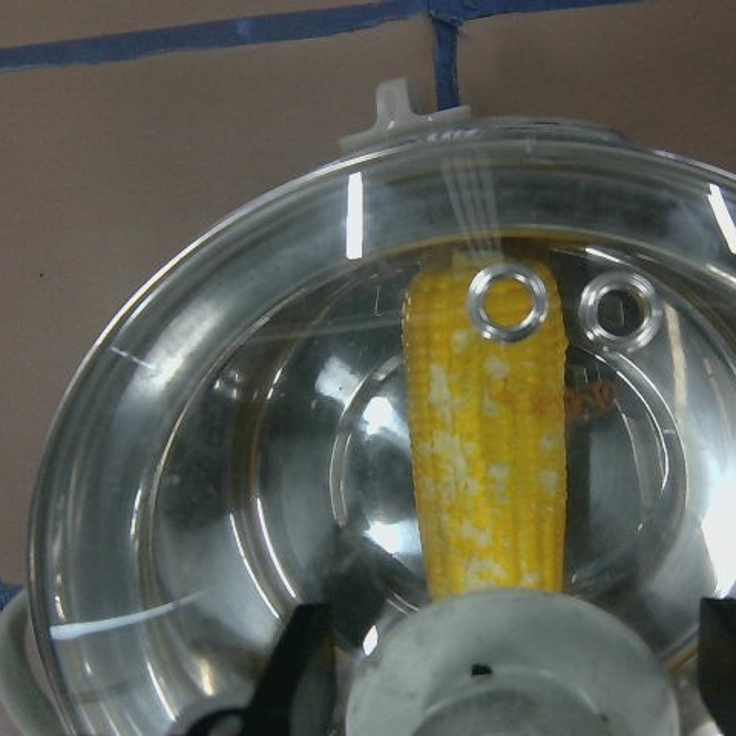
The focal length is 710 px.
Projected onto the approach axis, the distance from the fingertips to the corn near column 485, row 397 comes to 2 in.
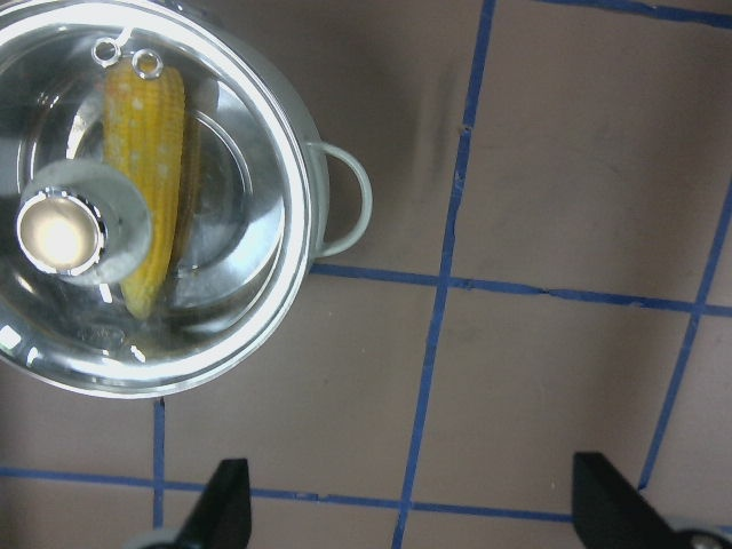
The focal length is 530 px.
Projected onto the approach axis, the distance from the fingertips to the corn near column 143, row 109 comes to 7 in.
